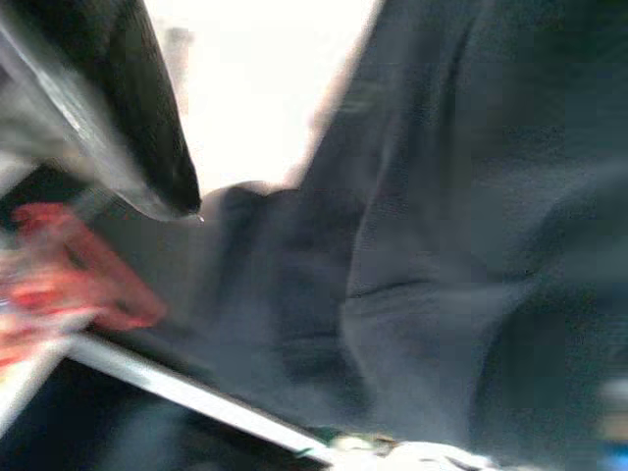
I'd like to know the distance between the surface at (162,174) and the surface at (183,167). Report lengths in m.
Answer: 0.007
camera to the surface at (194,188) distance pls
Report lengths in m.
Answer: 0.093
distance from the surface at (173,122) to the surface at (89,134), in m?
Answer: 0.016
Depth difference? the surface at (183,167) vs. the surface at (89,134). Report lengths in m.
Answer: 0.021
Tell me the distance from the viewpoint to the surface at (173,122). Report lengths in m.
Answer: 0.074
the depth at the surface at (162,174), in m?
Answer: 0.078
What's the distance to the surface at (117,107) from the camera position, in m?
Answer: 0.061
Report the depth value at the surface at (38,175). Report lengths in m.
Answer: 0.904
